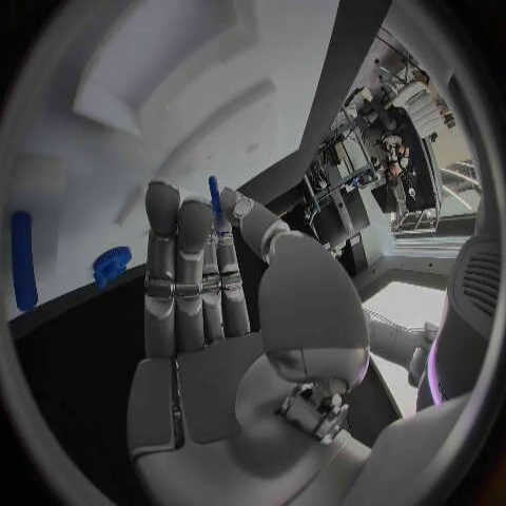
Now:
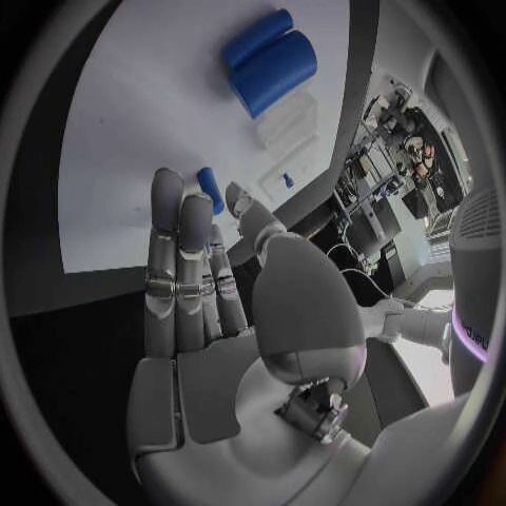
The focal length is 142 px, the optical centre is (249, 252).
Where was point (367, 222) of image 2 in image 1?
[336, 212]
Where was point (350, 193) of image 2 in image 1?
[321, 179]
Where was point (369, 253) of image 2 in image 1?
[335, 242]
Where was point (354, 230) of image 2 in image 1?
[322, 217]
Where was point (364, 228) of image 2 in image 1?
[332, 217]
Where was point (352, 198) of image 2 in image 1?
[323, 185]
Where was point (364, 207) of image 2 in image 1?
[334, 196]
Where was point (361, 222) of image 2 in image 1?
[329, 211]
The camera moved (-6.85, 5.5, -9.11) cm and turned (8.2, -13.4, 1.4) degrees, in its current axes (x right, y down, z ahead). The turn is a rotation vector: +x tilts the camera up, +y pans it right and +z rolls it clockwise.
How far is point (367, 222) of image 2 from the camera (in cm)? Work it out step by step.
Match in image 1: (336, 212)
Lens distortion: too large to triangulate
Depth ≈ 104.2 cm
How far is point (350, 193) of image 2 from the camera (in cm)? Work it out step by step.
Match in image 1: (321, 179)
Lens distortion: too large to triangulate
Depth ≈ 161.4 cm
